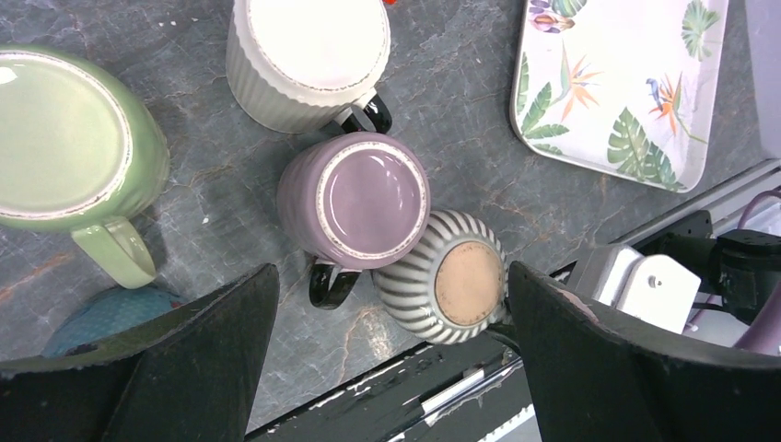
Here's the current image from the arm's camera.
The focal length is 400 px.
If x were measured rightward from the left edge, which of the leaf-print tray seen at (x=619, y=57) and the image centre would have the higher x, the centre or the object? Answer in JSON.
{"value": "the object"}

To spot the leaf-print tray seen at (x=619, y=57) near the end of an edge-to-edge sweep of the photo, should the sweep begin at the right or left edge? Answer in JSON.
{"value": "left"}

